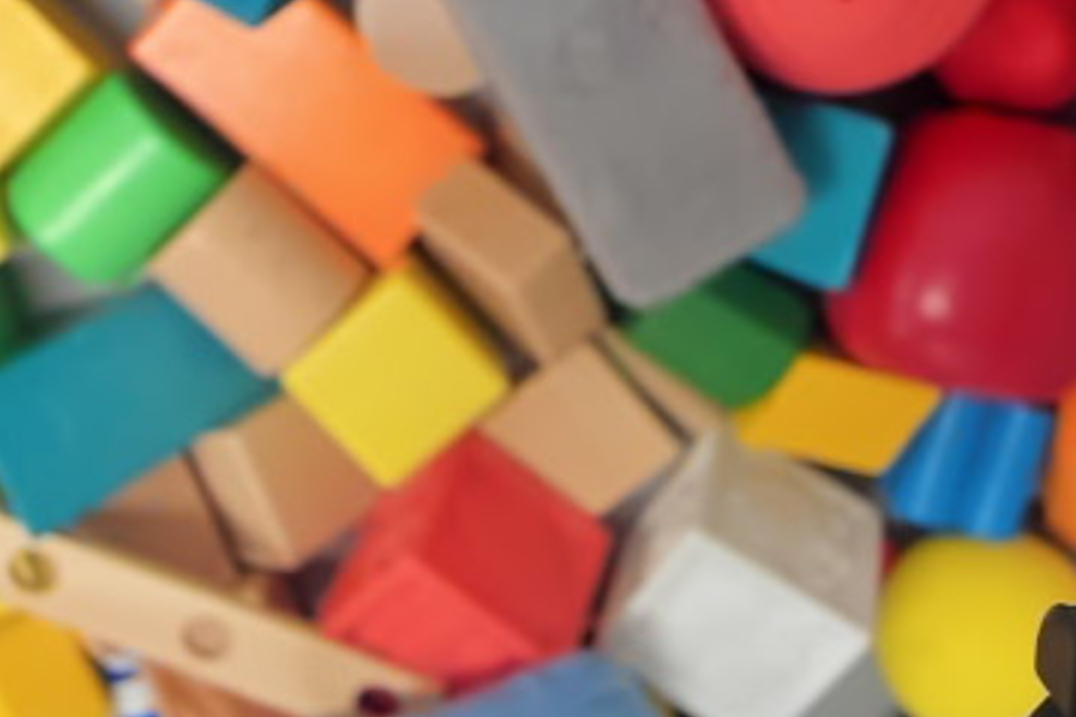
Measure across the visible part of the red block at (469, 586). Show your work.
Actual span ≈ 6.2 cm
Edge pixels: (423, 671), (532, 474)
Span in pixels = √((532 − 423)² + (671 − 474)²) = 225 px
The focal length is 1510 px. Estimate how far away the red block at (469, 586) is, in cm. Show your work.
Distance from the camera = focal length × actual span ÷ span in pixels = 1510 × 6.2 ÷ 225 = 41.6 cm
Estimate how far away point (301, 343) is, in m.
0.41
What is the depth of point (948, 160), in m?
0.39
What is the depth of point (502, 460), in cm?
43.6
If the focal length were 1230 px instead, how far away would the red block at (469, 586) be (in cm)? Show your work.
Distance from the camera = focal length × actual span ÷ span in pixels = 1230 × 6.2 ÷ 225 = 33.9 cm
